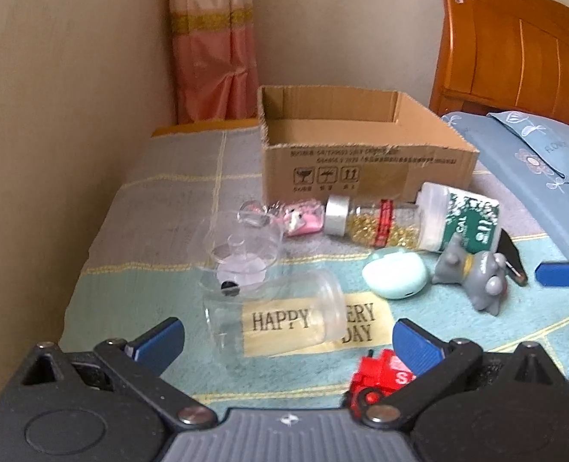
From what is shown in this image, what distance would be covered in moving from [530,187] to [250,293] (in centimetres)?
77.1

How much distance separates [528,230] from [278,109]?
41.8 cm

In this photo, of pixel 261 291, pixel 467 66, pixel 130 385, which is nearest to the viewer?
pixel 130 385

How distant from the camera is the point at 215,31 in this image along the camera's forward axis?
68.2 cm

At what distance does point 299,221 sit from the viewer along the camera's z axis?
0.984 feet

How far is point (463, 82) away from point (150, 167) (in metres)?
1.069

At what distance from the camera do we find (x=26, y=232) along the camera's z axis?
10.11 inches

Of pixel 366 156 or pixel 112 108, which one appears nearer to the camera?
pixel 366 156

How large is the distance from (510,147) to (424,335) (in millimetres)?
1006

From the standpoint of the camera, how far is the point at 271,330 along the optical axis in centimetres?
23.2

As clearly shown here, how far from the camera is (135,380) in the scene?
7.1 cm

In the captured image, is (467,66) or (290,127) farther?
(467,66)

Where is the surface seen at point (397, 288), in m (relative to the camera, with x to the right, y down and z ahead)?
(0.090, 0.046, 0.243)

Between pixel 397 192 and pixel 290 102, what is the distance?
0.844 feet

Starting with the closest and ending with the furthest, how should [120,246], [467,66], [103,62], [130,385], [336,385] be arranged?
[130,385], [336,385], [120,246], [103,62], [467,66]

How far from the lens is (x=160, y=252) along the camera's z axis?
0.951 feet

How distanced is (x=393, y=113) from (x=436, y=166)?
9.77 inches

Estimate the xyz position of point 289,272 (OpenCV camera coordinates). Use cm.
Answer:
(0.5, 3.6, 27.7)

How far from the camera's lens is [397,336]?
0.128m

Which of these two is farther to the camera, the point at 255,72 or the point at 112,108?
the point at 255,72

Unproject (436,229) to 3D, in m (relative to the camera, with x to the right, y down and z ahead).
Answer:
(0.138, -0.002, 0.268)

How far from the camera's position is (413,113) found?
463mm

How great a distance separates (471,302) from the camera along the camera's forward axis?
0.239 meters
